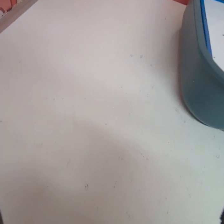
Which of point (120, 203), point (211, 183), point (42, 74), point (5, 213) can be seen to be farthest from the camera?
point (42, 74)

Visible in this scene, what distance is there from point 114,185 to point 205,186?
0.084 meters

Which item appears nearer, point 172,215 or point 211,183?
point 172,215

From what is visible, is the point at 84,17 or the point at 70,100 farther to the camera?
the point at 84,17

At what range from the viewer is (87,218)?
0.535ft

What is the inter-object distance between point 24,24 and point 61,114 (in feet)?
0.458

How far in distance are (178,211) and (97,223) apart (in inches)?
2.70

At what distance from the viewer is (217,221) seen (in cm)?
18.4

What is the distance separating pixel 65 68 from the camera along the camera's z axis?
239 millimetres

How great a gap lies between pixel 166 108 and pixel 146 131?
0.136ft

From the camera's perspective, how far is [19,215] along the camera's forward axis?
0.505ft

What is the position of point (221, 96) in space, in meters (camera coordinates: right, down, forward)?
(0.095, -0.013, 0.190)

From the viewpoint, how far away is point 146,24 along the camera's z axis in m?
0.326

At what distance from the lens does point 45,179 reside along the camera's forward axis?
17.1 centimetres

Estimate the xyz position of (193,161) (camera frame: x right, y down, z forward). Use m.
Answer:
(0.078, 0.044, 0.210)

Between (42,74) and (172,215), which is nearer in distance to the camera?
(172,215)

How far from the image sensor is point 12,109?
0.197 m

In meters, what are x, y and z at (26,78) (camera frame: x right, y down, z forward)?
(-0.091, -0.033, 0.219)

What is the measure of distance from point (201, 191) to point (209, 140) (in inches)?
2.17

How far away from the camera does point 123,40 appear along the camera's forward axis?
0.948 feet

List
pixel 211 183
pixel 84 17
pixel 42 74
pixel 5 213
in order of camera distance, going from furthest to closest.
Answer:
1. pixel 84 17
2. pixel 42 74
3. pixel 211 183
4. pixel 5 213

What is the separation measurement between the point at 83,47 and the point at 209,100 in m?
0.156

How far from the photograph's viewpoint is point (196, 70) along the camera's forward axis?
0.202 metres
